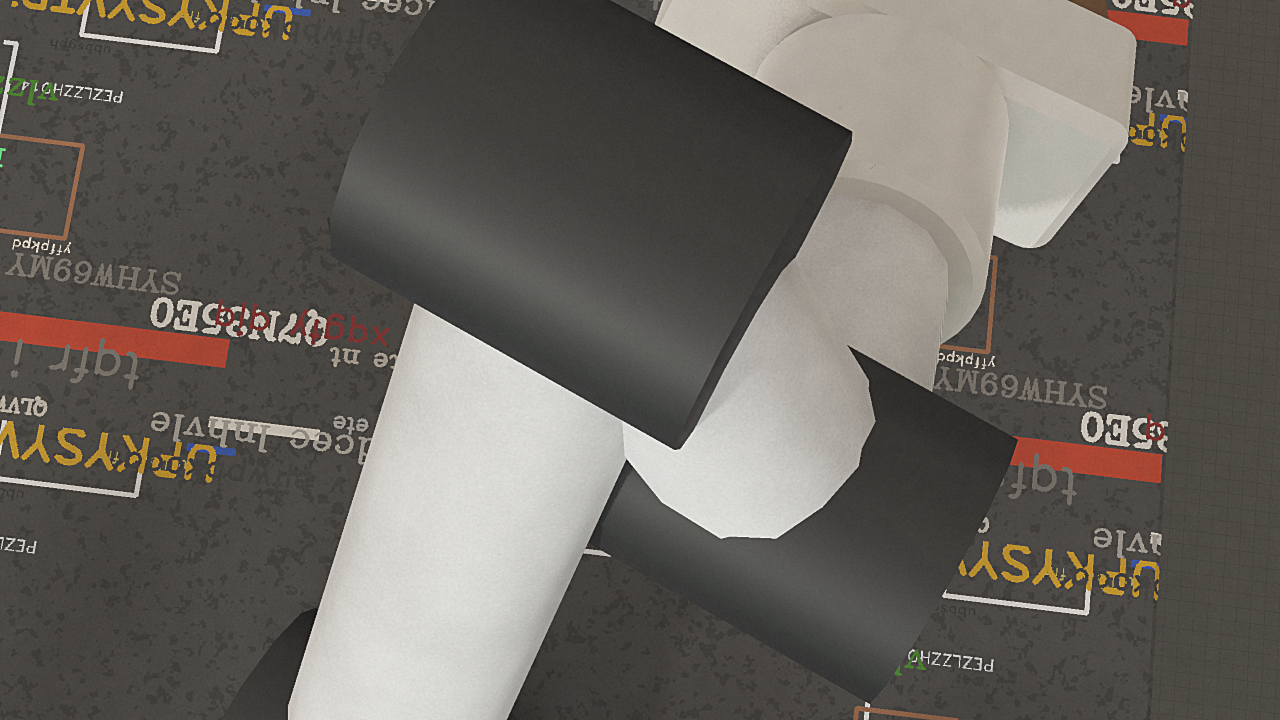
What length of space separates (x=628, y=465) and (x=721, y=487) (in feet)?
0.09

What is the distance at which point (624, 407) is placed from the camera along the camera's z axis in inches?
14.54

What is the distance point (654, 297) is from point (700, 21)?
8.02 inches

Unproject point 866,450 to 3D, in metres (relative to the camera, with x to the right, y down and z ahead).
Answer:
(0.047, 0.019, 0.428)

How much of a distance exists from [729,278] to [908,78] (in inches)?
6.85

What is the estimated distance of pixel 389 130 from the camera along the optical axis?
355 mm

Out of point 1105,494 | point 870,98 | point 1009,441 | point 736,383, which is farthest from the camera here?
point 1105,494

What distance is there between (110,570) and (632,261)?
0.43m

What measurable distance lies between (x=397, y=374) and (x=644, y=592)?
0.33 meters

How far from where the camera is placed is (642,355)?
35.6 centimetres

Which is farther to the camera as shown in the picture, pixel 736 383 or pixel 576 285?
pixel 736 383

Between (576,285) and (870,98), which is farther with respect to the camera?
(870,98)

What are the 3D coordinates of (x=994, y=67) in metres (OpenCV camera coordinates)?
(0.092, -0.076, 0.533)

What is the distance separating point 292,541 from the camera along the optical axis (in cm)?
73.3

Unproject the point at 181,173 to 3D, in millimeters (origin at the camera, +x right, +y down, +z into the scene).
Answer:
(-171, -70, 764)

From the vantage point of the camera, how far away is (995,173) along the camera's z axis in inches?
20.23

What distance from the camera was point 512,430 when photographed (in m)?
0.39

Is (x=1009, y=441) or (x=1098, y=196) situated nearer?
(x=1009, y=441)

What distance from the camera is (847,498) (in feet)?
1.40

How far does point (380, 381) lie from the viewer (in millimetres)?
747

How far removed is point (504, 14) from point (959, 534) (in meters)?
0.15

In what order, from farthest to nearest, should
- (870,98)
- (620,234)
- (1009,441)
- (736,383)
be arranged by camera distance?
1. (870,98)
2. (1009,441)
3. (736,383)
4. (620,234)

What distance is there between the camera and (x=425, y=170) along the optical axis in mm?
355
